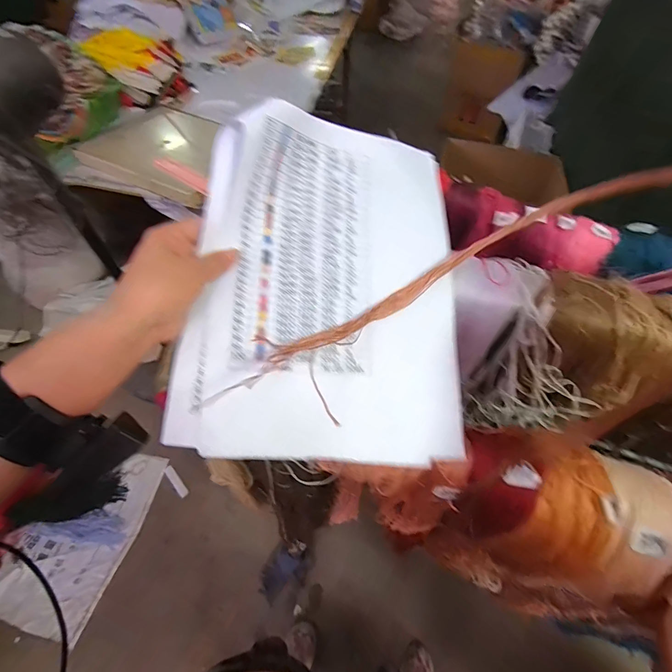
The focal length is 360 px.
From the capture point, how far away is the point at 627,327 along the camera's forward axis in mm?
344

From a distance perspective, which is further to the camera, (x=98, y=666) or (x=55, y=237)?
(x=55, y=237)

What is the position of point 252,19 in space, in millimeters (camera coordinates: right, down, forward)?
(-413, -1562, 1794)

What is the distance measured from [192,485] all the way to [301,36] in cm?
206.5

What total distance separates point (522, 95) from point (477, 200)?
69.48 inches

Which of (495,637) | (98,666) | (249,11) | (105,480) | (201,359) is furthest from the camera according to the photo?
(249,11)

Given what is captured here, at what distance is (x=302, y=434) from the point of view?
0.957 ft

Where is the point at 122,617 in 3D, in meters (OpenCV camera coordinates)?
(-0.598, 0.787, 1.018)

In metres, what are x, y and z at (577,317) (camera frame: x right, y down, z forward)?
(0.229, -0.018, 0.346)

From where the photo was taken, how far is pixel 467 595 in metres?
1.19

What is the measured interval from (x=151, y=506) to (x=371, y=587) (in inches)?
29.26

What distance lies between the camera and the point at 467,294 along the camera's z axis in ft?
1.19

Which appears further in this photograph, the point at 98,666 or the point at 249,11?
the point at 249,11

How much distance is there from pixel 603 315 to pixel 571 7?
2269mm

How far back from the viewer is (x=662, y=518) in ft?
0.93

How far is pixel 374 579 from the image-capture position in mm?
1118

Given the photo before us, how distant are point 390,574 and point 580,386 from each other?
3.182 ft

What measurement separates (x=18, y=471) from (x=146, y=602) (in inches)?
43.97

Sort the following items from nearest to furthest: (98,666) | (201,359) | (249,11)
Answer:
(201,359)
(98,666)
(249,11)

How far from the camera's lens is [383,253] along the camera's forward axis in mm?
333

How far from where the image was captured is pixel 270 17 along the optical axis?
1824 millimetres

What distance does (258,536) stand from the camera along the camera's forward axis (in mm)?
1143

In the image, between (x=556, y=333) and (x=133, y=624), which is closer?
(x=556, y=333)
